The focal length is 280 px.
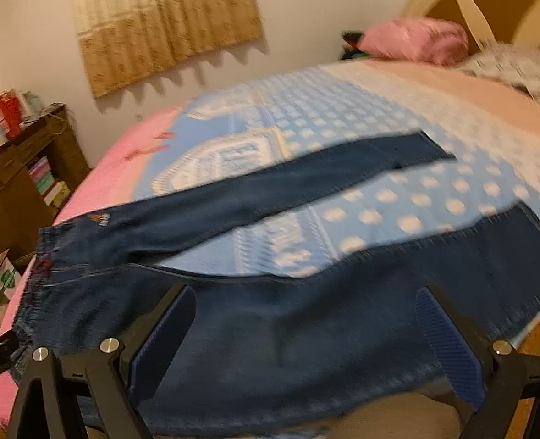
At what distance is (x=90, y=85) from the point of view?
6.030 feet

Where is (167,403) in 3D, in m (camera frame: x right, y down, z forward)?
(-0.121, 0.206, 0.252)

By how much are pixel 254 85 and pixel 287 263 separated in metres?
1.272

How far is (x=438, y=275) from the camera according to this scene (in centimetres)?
28.5

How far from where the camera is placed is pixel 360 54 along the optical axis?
68.99 inches

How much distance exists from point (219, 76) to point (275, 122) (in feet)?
5.425

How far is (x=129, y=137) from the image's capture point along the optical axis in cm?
110.4

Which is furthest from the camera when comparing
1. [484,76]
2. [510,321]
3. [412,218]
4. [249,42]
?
[249,42]

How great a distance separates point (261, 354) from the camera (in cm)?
27.5

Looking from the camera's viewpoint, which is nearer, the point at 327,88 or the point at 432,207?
the point at 432,207

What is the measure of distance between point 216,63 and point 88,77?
1.145 m

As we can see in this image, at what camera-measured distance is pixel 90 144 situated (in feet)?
7.201

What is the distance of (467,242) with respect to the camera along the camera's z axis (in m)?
0.304

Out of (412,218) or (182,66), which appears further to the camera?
(182,66)

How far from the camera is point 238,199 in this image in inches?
20.68

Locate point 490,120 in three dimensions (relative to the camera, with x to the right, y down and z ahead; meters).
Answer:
(0.589, -0.266, 0.549)

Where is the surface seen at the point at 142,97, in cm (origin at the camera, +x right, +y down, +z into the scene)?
(-113.0, -102.6, 208.2)

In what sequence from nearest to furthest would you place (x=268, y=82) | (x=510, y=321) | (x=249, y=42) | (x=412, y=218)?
1. (x=510, y=321)
2. (x=412, y=218)
3. (x=268, y=82)
4. (x=249, y=42)

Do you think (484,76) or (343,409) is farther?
(484,76)

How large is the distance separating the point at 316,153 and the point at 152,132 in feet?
2.404

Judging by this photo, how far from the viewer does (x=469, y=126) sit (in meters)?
0.548

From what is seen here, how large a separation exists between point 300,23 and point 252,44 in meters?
0.449

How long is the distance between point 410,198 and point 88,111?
2.646 metres
